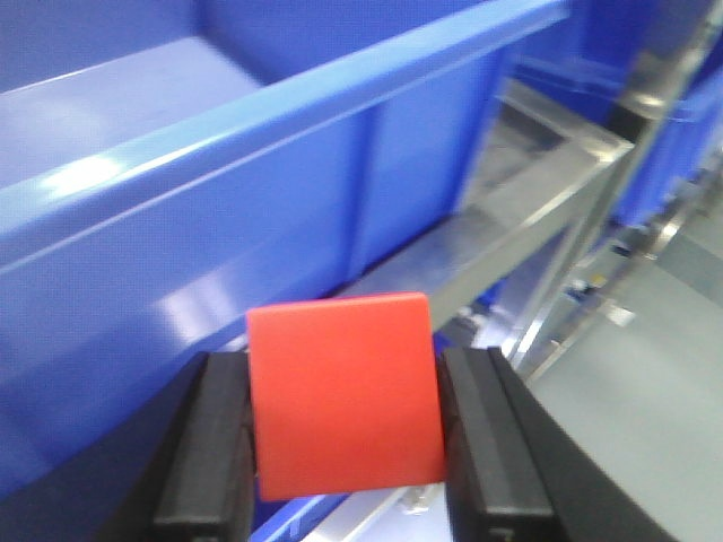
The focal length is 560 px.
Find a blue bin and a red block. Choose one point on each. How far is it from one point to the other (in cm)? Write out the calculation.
Blue bin: at (211, 158), depth ≈ 18.9 cm
Red block: at (345, 398), depth ≈ 10.3 cm
Difference in the image plane ≈ 7.4 cm
Depth difference = 18.9 - 10.3 = 8.6 cm
Total distance = √(difference in the image plane² + depth difference²) = √(7.4² + 8.6²) = 11.3 cm
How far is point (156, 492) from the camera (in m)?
0.07
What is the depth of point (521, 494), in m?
0.08
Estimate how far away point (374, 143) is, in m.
0.26
